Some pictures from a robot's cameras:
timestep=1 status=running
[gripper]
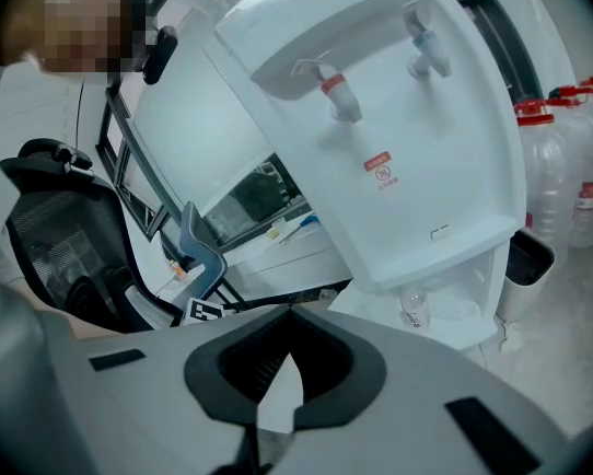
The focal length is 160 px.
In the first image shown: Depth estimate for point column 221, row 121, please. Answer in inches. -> 32.2
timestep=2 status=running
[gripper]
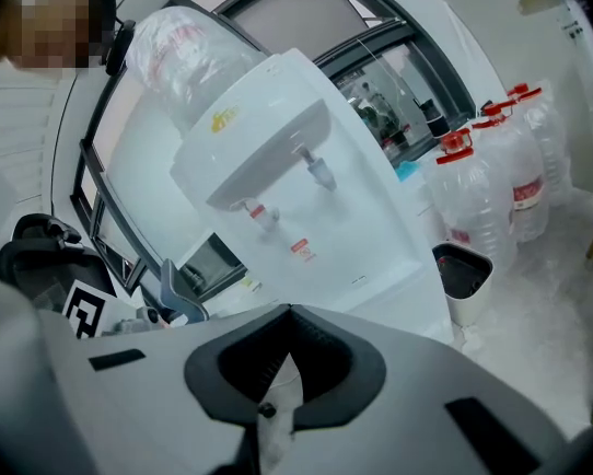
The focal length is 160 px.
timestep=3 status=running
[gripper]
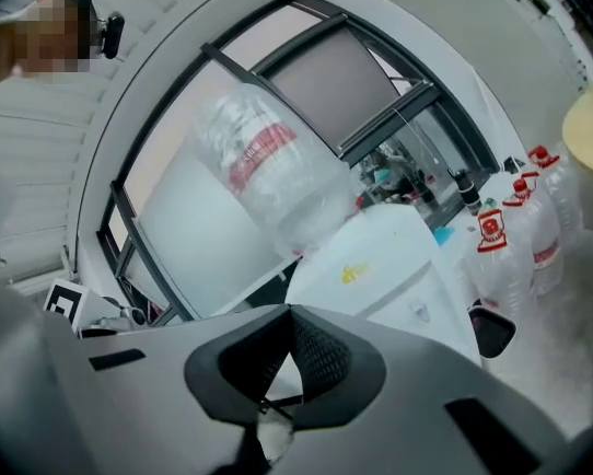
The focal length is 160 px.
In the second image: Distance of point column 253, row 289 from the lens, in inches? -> 31.6
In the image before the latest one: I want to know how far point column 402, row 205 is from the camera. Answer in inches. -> 9.1
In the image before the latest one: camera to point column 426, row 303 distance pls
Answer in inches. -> 13.7
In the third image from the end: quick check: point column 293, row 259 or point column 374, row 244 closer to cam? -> point column 374, row 244
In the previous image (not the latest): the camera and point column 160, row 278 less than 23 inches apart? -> no
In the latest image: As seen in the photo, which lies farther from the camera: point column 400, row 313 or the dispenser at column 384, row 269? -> point column 400, row 313
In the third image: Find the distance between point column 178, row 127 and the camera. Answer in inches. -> 39.7
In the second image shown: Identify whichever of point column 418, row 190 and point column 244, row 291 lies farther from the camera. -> point column 244, row 291
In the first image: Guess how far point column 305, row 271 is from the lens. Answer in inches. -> 30.3
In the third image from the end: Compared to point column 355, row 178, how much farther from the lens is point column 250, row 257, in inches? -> 25.4
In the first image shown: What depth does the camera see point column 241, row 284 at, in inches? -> 38.5
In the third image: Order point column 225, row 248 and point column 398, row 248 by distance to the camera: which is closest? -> point column 398, row 248
